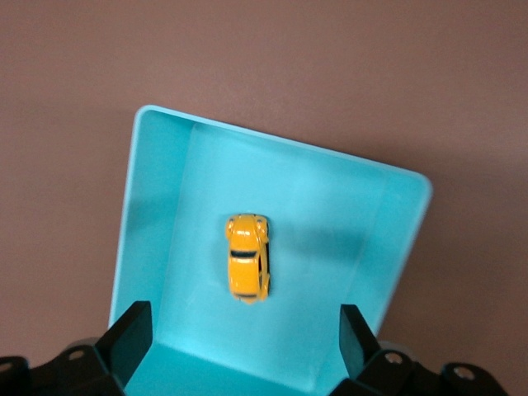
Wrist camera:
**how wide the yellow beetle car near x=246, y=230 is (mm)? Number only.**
45

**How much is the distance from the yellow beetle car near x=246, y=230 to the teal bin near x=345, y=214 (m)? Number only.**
0.111

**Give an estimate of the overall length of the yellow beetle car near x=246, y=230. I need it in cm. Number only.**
10.2

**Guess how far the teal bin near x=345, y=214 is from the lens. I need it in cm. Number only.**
35.5

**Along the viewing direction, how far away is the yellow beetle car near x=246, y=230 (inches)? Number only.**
13.7

